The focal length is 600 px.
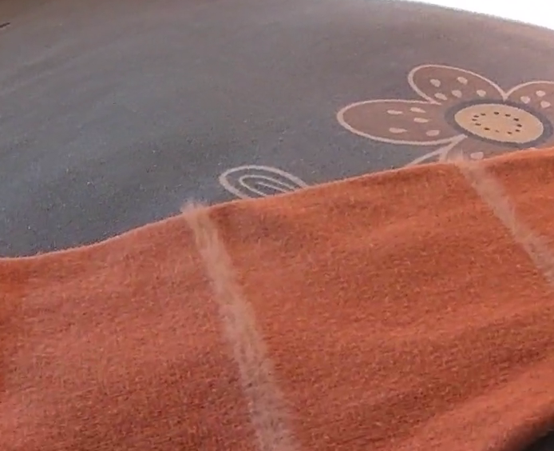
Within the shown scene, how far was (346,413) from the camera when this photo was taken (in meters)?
0.151

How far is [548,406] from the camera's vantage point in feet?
0.477

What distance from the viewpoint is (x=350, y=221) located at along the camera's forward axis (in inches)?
8.62

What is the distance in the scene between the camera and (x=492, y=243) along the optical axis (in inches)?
8.30

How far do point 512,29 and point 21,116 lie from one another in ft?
1.147

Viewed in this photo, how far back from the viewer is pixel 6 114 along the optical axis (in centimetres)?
31.7

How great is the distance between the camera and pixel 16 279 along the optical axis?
0.202m

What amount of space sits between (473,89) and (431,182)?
0.128m

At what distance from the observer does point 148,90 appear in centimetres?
32.7

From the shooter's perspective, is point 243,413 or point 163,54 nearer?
point 243,413

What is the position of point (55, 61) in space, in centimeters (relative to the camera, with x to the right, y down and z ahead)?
(-14.7, -11.5, 37.4)

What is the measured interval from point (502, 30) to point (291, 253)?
0.313m

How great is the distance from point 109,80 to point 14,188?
0.111 m

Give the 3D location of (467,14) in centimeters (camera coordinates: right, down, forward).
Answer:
(14.7, -17.3, 43.9)

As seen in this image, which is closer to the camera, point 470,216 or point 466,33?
point 470,216

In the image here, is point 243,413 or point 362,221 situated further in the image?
point 362,221

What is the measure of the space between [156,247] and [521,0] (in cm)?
43.4

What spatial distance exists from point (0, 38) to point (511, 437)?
18.21 inches

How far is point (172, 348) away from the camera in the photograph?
0.562 ft

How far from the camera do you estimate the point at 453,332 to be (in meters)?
0.175

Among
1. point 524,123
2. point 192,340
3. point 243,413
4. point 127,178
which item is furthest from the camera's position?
point 524,123

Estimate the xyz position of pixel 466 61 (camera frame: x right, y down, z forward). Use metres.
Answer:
(0.120, -0.110, 0.364)

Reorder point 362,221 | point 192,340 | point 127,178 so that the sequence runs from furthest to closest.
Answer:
1. point 127,178
2. point 362,221
3. point 192,340
